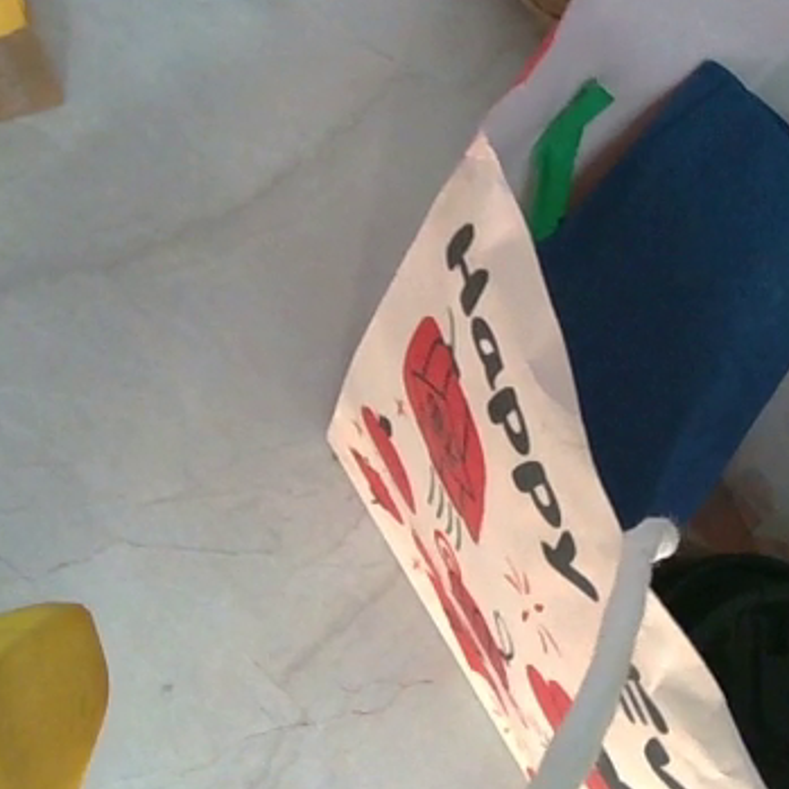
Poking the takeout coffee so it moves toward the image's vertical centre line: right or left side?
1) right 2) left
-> 1) right
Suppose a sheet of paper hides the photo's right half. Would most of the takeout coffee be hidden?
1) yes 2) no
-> 1) yes
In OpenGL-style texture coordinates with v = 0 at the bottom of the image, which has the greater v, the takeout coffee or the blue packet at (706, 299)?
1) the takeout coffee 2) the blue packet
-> 2) the blue packet
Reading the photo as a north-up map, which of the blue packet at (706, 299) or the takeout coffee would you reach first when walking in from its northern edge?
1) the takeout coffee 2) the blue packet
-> 2) the blue packet
